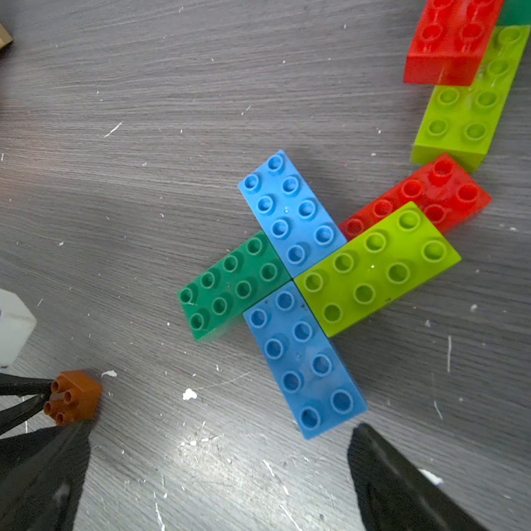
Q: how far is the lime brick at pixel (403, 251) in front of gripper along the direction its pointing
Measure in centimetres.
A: 6.1
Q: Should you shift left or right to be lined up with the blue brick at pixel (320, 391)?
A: right
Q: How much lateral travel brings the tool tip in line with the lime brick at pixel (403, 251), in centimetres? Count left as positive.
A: -8.0
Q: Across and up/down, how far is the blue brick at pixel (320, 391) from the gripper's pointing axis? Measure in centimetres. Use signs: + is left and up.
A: [-4.3, -2.0]
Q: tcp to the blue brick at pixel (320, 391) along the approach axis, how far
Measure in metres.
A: 0.036
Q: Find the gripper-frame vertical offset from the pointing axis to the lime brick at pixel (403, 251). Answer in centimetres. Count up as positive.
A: 3.4
